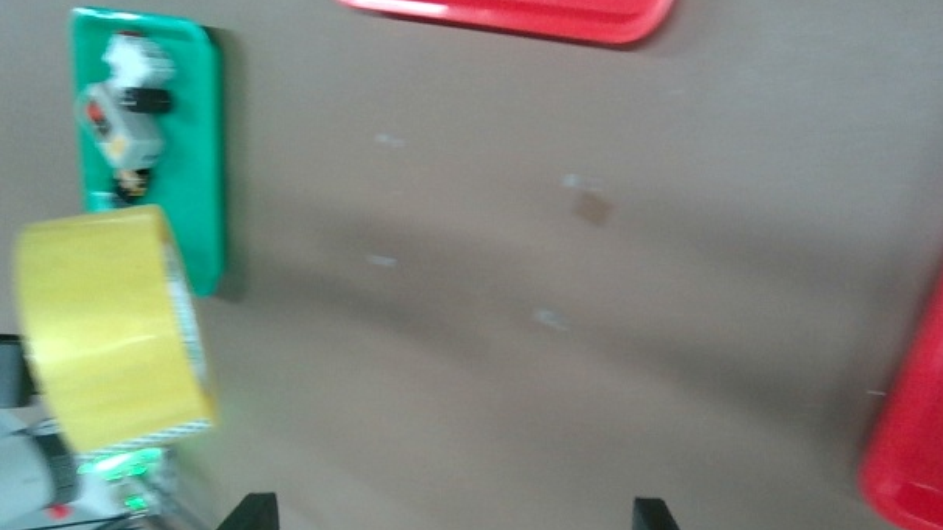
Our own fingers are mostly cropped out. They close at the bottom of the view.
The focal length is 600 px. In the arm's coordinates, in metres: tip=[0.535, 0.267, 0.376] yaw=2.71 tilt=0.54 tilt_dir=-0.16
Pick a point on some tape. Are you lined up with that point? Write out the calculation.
Tape: at (109, 319)
Where the gripper would land: (718, 261)
Error right in the picture ≈ -0.217 m
Error up in the picture ≈ 0.017 m (measured parallel to the ground, though from here the point appears below the landing spot)
Picture right, in the arm's axes = (cos(yaw), sin(yaw)) = (cos(2.71), sin(2.71)) = (-0.908, 0.418)
Picture up, in the arm's axes = (-sin(yaw), cos(yaw)) = (-0.418, -0.908)
Move = error right × picture right + error up × picture up = -0.217 × (-0.908, 0.418) + 0.017 × (-0.418, -0.908) = (0.190, -0.106) m
Target = tip + move = (0.535, 0.267) + (0.190, -0.106) = (0.725, 0.161) m
Length of the move = √(0.190² + (-0.106)²) = 0.218 m
Lined up (within 0.02 m)? 0.218 ≥ 0.02, so no
